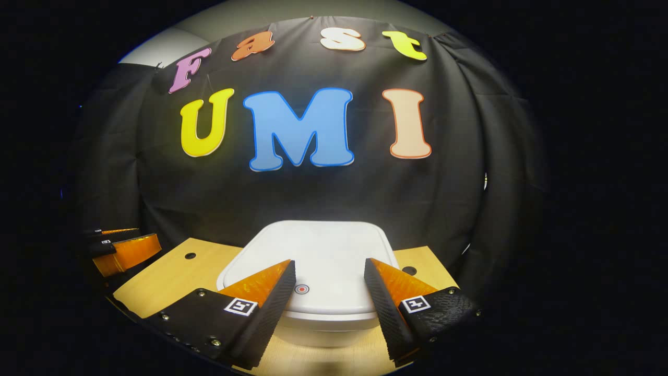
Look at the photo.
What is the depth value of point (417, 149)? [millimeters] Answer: Measured from the camera, point (417, 149) is 493 mm away.
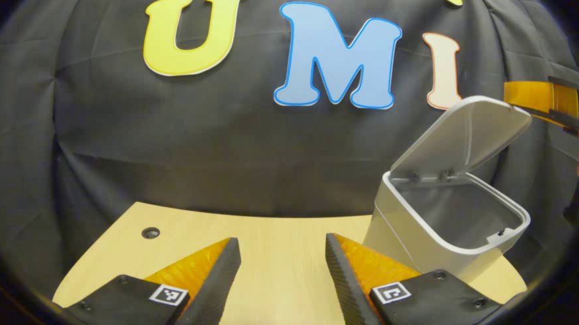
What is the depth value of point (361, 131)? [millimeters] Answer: Measured from the camera, point (361, 131) is 590 mm away.
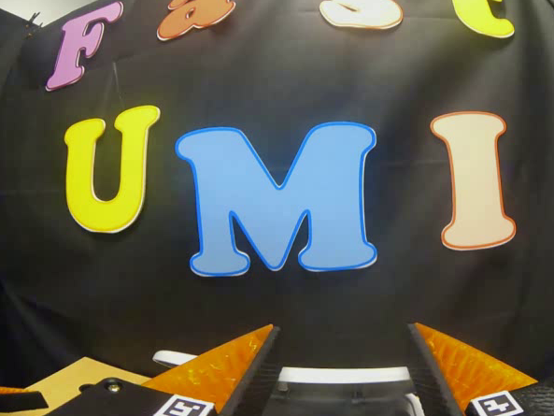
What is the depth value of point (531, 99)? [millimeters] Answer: Measured from the camera, point (531, 99) is 413 mm away.
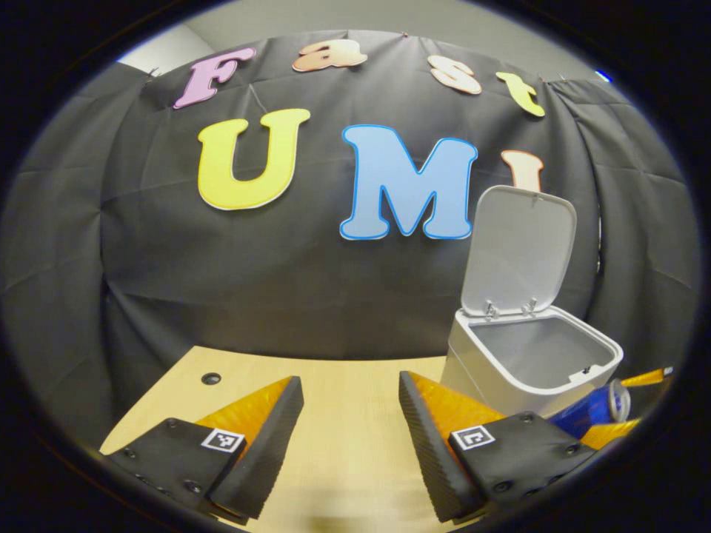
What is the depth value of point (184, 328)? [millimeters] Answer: Measured from the camera, point (184, 328) is 592 mm away.
